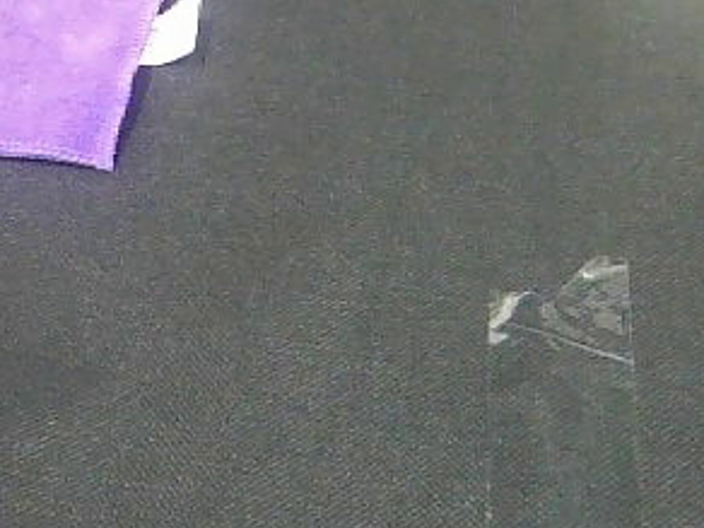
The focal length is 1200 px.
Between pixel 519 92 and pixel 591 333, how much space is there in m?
0.105

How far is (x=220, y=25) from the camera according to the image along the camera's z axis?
18.62 inches

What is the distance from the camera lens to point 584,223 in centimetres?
42.8

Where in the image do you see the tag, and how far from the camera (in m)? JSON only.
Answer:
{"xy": [177, 30], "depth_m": 0.470}

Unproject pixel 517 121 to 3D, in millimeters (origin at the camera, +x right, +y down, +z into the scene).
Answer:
(61, -53, 452)

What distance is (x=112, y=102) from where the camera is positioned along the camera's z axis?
0.447 m

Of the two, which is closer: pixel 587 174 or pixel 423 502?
pixel 423 502

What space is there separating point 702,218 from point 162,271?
0.189 metres

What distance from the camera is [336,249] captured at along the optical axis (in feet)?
1.368

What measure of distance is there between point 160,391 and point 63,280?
5.5 cm

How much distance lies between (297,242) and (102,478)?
0.351 feet

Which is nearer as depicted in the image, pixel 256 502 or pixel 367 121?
pixel 256 502

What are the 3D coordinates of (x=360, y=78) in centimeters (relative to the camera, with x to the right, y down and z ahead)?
(0.3, -7.1, 46.1)

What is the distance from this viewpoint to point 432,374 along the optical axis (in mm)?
392

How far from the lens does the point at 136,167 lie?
432 millimetres

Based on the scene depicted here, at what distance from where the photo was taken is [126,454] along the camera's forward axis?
371mm

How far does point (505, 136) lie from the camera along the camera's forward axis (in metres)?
0.448

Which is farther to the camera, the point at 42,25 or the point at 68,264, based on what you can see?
the point at 42,25
